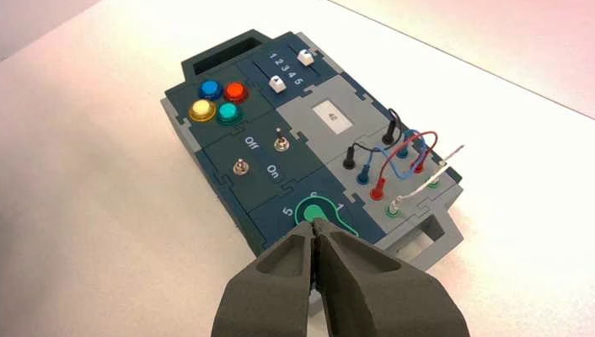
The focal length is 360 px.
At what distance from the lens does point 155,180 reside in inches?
19.19

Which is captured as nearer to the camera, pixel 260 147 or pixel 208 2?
pixel 260 147

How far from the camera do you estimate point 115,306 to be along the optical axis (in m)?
0.40

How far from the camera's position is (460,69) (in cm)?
59.2

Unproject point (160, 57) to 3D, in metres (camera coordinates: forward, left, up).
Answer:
(0.617, 0.238, 0.193)

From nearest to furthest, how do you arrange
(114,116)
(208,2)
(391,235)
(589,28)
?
(391,235) → (589,28) → (114,116) → (208,2)

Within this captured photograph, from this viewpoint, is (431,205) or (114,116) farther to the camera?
(114,116)

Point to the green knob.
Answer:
[316,213]

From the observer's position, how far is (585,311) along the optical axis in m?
0.40

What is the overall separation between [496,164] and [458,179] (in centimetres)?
15.5

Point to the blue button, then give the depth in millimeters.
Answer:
[210,89], 446 millimeters

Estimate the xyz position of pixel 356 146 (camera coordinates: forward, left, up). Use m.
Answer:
(0.408, -0.066, 0.025)

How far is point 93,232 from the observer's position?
449 millimetres

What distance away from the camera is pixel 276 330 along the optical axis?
0.07 meters

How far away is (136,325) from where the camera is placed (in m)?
0.39

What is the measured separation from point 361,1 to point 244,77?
32.0 centimetres

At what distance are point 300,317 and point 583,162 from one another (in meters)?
0.58

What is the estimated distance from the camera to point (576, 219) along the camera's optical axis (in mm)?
452

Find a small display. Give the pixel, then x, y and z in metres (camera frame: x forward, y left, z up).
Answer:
[333,118], at (0.428, -0.042, 0.060)

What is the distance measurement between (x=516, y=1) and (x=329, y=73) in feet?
0.93
